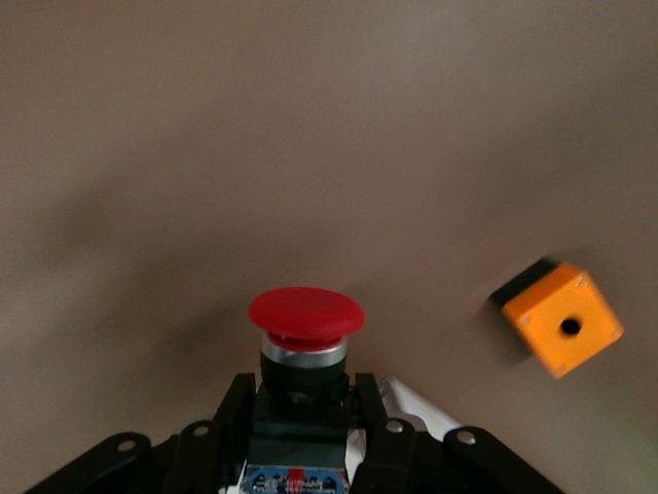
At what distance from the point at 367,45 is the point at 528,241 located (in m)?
0.251

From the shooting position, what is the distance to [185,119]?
0.370m

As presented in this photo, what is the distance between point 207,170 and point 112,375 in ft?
0.803

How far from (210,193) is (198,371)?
7.52 inches

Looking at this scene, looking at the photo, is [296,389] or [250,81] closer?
[296,389]

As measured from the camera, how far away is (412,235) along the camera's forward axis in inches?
15.87

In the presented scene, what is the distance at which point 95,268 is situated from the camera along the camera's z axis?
398mm

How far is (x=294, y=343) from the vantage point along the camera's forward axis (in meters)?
0.126

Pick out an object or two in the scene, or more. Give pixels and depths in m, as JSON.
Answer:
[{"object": "red-capped button", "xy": [305, 315], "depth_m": 0.125}, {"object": "orange cube", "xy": [560, 315], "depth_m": 0.362}]

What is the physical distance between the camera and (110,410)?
43.4 centimetres

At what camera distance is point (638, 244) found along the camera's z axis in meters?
0.414

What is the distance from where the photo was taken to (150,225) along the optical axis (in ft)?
1.284

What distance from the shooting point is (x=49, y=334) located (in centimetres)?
41.2

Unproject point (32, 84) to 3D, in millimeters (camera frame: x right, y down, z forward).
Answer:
(-271, -149, 358)

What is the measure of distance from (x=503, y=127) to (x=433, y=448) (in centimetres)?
35.0

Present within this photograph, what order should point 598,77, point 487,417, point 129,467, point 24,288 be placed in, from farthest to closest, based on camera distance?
1. point 487,417
2. point 24,288
3. point 598,77
4. point 129,467

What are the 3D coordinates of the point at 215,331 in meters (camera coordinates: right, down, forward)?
(-0.122, 0.088, 0.418)

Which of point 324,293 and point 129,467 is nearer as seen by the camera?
point 129,467
